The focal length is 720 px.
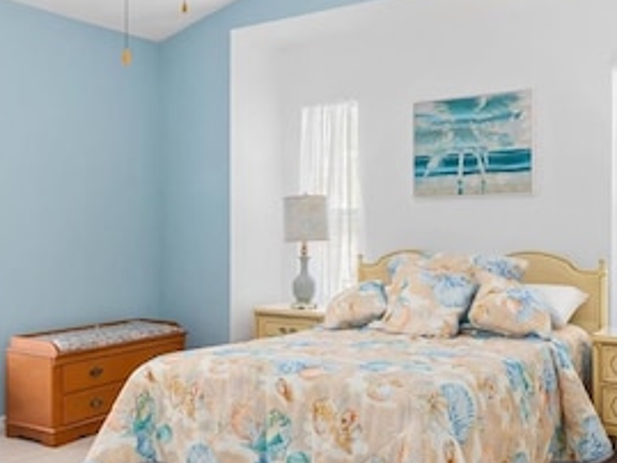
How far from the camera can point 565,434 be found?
3.38 metres

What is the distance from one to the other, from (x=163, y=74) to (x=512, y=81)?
2524 mm

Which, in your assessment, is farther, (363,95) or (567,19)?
(363,95)

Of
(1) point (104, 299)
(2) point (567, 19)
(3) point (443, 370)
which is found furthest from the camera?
(1) point (104, 299)

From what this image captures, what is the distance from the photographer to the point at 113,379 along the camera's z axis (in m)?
4.44

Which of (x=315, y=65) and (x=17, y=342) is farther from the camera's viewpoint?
(x=315, y=65)

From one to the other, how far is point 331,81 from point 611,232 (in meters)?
2.19

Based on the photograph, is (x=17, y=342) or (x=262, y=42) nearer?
(x=17, y=342)

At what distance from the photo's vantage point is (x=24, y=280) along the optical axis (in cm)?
449

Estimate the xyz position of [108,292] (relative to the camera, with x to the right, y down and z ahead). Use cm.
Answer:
(-138, 42, 500)

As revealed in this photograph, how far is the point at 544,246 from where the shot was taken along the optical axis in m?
4.27

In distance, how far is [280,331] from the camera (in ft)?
15.6

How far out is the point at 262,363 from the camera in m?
2.97

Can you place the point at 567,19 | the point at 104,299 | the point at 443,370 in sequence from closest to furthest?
1. the point at 443,370
2. the point at 567,19
3. the point at 104,299

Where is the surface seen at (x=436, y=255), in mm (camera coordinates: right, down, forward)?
(799, 151, 4439)

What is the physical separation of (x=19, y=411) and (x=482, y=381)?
285 centimetres

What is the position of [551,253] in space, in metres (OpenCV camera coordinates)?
(1.44, 0.13, 4.22)

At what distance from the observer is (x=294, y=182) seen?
5358mm

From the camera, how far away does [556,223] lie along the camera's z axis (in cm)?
424

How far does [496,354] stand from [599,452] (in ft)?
2.52

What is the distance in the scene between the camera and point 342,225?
506 cm

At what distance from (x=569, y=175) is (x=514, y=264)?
641mm

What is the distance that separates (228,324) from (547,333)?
2.28 meters
